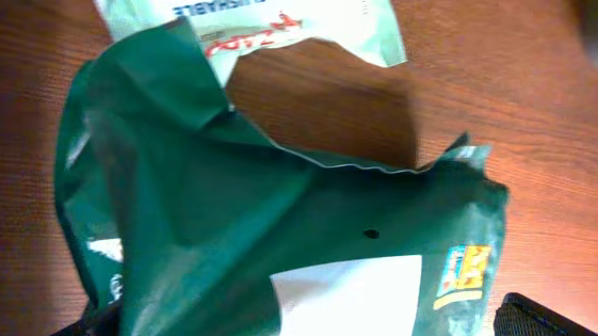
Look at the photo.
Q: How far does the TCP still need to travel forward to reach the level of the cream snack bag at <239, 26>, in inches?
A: 4.0 inches ahead.
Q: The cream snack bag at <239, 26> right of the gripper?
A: no
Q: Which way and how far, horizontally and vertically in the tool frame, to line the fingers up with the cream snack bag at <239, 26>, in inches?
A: It's 1.6 inches left and 2.8 inches up in the gripper's frame.
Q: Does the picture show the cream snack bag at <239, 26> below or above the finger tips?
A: In the picture, the cream snack bag at <239, 26> is above the finger tips.
